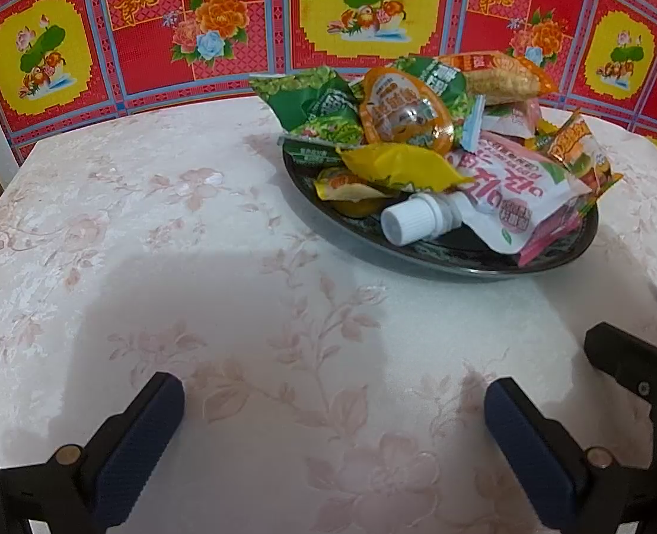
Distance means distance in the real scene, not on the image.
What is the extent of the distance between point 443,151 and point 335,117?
47mm

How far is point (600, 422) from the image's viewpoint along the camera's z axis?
0.100 meters

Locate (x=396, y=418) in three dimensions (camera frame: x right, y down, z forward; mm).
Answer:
(22, 48, 108)

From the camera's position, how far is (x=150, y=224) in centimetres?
16.6

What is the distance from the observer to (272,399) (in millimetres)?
112

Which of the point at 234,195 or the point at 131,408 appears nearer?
the point at 131,408

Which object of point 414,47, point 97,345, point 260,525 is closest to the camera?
point 260,525

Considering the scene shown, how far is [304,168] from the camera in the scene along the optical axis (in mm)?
155

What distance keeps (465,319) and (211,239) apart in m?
0.114

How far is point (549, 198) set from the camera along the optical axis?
0.388 feet

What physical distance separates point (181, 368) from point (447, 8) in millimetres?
318

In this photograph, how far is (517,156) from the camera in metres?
0.138

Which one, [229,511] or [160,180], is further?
[160,180]

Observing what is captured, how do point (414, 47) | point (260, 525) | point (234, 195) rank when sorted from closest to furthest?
point (260, 525) < point (234, 195) < point (414, 47)

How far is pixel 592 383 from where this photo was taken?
4.38 inches

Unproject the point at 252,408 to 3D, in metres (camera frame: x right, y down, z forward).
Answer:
(-0.025, 0.046, 0.110)

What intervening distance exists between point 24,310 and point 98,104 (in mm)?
223

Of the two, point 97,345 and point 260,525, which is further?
point 97,345

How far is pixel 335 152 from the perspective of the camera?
140 mm

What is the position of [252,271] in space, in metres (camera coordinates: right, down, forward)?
(-0.031, 0.002, 0.147)

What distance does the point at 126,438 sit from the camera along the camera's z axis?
0.069m

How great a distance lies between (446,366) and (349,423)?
0.040 meters

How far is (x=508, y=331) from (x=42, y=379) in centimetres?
18.9
